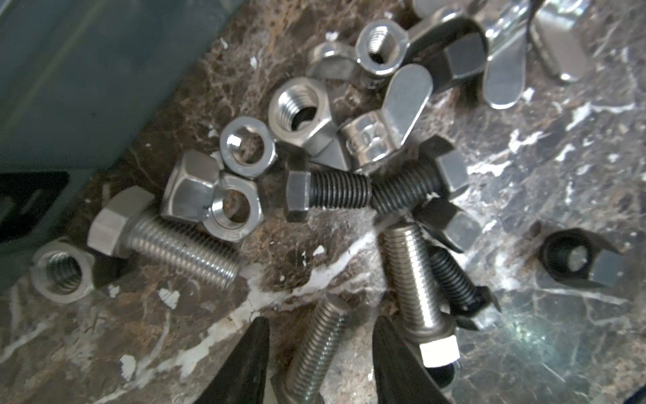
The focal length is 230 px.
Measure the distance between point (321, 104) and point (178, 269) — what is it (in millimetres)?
80

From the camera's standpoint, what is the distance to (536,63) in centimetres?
9.6

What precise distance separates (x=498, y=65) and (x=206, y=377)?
0.176m

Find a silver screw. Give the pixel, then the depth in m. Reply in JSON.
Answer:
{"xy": [320, 349], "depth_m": 0.096}

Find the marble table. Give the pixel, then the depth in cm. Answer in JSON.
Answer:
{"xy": [559, 175], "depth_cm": 10.2}

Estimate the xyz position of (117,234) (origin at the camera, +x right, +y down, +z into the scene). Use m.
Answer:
(-0.069, 0.011, 0.077)

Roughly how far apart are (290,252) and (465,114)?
0.312 feet

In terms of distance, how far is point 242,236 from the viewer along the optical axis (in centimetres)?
8.9

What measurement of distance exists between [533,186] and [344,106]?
92 millimetres

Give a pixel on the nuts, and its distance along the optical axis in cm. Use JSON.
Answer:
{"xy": [227, 143], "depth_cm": 8.7}

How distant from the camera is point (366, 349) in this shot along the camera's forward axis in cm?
11.0

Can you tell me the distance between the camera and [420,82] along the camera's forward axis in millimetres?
80

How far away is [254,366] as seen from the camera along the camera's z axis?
2.92 inches

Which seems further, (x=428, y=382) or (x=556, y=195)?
(x=556, y=195)

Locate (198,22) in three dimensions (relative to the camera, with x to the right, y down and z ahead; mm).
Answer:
(-43, -59, 80)

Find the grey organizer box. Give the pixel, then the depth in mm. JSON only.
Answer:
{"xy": [70, 88], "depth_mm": 60}

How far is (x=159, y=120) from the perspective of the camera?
0.314 ft

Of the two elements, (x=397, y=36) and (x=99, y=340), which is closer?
(x=397, y=36)

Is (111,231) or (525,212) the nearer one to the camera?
(111,231)

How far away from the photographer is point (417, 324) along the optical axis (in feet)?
0.299

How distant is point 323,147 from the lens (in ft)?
0.287
